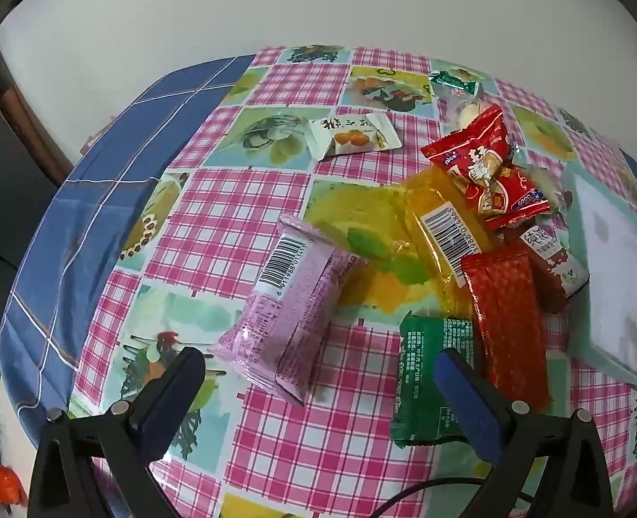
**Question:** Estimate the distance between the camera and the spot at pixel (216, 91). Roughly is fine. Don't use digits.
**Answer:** Thirty-five centimetres.

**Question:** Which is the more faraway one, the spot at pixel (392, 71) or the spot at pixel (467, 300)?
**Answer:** The spot at pixel (392, 71).

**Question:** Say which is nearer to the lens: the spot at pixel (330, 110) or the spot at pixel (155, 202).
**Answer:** The spot at pixel (155, 202).

